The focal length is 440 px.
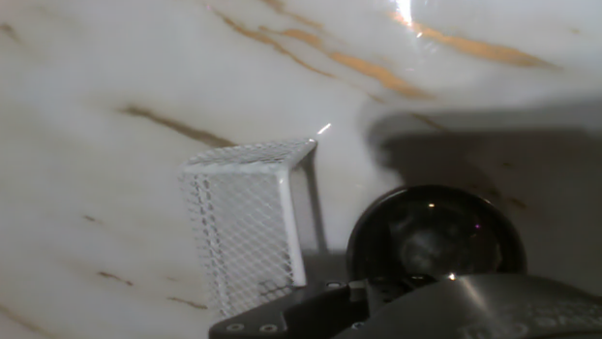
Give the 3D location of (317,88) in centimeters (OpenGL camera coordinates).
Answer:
(0.8, 3.8, -20.5)

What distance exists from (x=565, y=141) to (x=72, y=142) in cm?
24.2

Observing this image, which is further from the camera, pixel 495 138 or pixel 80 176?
pixel 80 176

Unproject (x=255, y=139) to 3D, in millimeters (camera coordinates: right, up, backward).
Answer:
(-22, 15, -217)

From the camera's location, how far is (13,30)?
0.229 m

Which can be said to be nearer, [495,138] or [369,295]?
[369,295]

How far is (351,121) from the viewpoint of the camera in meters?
0.205

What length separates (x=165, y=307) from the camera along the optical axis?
0.823 feet

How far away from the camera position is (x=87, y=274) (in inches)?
10.10

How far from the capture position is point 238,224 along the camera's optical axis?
0.749 feet

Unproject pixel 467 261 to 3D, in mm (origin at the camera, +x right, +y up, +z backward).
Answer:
(74, -41, -193)

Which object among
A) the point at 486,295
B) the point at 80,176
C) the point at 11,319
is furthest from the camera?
the point at 11,319

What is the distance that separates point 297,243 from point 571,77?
0.134 m

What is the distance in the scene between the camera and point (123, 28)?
0.711 ft

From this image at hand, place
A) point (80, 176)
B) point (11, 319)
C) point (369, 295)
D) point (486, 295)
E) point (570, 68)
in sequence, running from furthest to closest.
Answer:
point (11, 319) → point (80, 176) → point (570, 68) → point (369, 295) → point (486, 295)

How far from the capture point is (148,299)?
0.252 m

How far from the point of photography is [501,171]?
0.643 feet

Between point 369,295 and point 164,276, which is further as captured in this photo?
point 164,276

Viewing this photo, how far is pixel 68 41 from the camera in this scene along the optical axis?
224mm

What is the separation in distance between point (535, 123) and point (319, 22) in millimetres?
104

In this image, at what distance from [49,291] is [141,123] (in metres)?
0.124

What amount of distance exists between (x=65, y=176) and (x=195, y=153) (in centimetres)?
7.8

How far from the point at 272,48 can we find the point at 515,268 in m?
0.147
